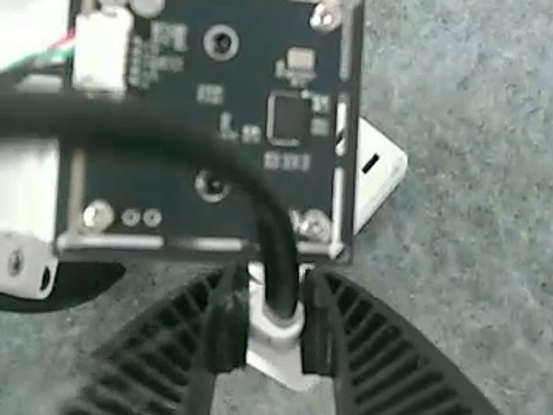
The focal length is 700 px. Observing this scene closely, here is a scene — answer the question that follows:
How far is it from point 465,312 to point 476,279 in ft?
0.035

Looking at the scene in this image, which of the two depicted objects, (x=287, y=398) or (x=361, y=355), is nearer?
(x=361, y=355)

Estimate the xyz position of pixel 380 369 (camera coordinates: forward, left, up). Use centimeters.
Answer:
(10.5, -1.5, -2.4)

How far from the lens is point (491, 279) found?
221 mm

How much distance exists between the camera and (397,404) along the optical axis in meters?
0.097

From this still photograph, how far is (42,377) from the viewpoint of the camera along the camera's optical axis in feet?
0.742

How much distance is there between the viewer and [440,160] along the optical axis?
0.227 m

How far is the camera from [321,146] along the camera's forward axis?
0.400 ft

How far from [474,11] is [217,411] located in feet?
0.508

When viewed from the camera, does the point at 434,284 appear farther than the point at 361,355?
Yes

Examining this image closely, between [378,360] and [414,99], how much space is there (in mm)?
141

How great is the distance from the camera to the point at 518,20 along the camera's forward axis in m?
0.232

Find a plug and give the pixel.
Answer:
(282, 361)

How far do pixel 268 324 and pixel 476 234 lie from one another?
11.8cm

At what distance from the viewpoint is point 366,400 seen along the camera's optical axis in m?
0.099

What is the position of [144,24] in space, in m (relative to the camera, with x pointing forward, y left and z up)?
(0.115, 0.022, 0.030)

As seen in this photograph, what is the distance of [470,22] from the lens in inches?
9.16
